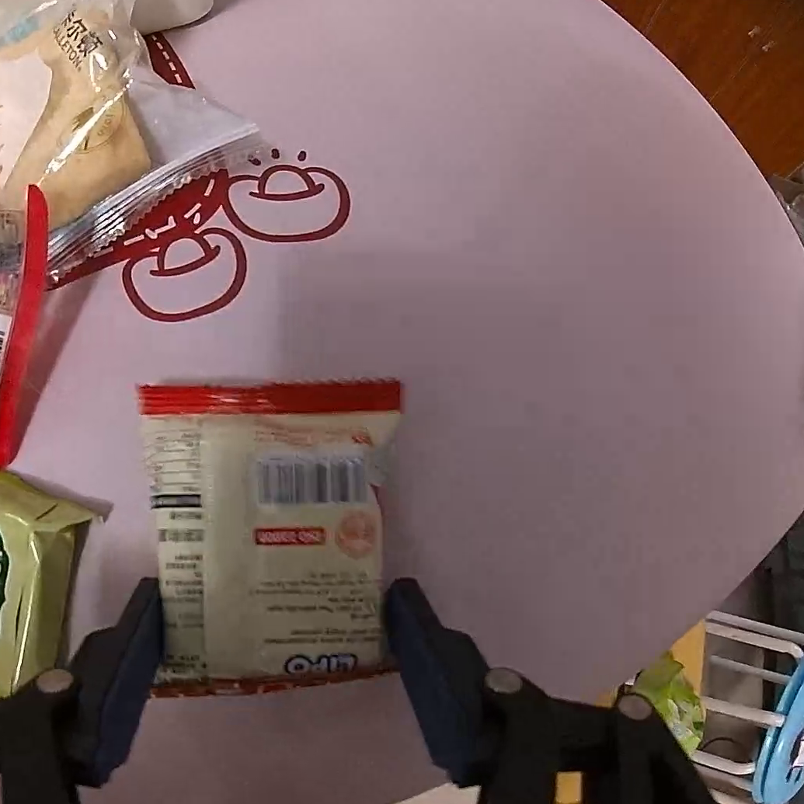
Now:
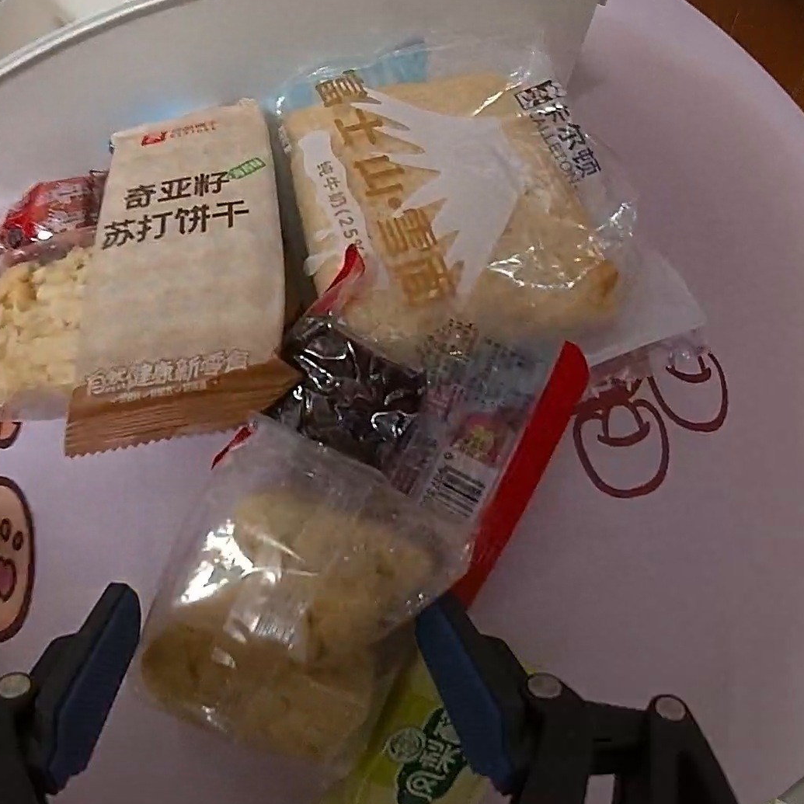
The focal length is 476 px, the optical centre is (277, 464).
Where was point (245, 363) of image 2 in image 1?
out of view
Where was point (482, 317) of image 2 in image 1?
[6, 200]
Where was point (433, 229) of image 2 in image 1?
out of view
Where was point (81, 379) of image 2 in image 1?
out of view
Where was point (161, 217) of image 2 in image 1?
out of view
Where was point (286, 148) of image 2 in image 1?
out of view
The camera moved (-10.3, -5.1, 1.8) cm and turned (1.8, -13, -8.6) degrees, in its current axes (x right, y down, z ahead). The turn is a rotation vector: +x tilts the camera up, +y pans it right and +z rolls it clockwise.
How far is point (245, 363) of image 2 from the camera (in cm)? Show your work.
Match in image 1: out of view, so can't triangulate
Depth by eye ≈ 11.2 cm
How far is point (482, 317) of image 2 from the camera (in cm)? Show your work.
Match in image 1: (6, 200)
Lens distortion: too large to triangulate
Depth by eye ≈ 11.9 cm
